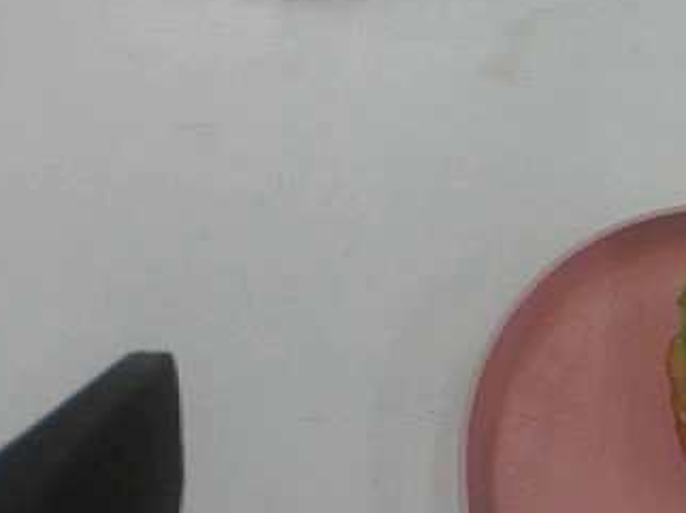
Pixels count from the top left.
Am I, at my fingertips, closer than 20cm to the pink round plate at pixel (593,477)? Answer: no
